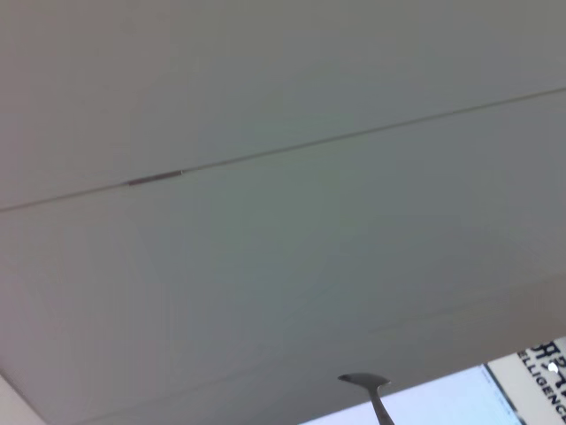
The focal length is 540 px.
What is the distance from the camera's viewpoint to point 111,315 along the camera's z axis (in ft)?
1.88

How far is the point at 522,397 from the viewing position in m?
1.30

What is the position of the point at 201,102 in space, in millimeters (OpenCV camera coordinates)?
(-55, -82, 394)

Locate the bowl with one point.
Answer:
(363,382)

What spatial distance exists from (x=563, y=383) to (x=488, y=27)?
1.21 metres

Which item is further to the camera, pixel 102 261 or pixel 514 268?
pixel 514 268

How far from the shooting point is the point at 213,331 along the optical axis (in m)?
0.67

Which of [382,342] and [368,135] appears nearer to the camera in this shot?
[368,135]

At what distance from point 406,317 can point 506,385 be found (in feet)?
2.07

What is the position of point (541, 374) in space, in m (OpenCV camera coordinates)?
(0.638, 0.386, 1.312)

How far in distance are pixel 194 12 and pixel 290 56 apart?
3.03 inches

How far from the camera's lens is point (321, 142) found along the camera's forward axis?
0.46 meters

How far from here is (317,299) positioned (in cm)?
68.4

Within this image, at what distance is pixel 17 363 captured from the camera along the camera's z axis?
581 mm

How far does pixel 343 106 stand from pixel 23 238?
0.935 feet

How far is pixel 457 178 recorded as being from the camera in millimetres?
567

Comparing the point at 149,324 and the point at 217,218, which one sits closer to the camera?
the point at 217,218

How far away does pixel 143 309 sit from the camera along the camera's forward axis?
58.2cm
